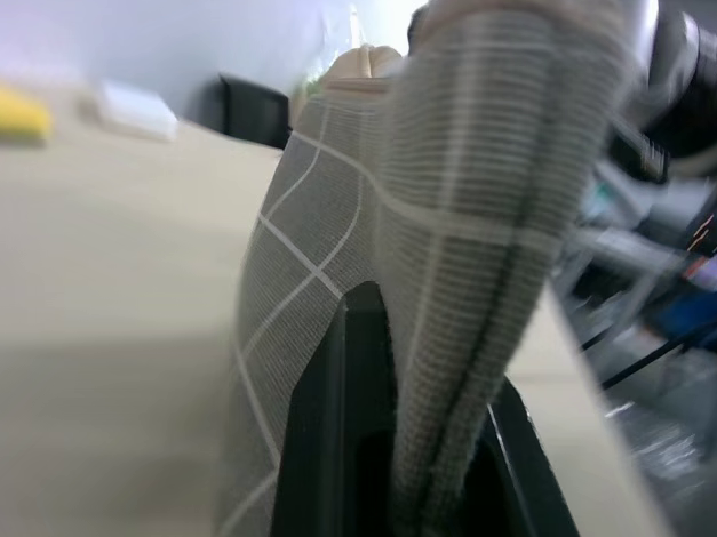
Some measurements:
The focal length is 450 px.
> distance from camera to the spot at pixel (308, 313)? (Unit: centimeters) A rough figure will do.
11 centimeters
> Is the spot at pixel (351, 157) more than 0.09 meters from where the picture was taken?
yep
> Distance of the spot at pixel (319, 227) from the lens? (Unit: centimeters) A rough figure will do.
12 centimeters
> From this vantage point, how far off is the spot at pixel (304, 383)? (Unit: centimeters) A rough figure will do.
7 centimeters
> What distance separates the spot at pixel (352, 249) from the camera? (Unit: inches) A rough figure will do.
4 inches
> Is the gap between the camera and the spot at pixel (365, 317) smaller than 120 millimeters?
yep
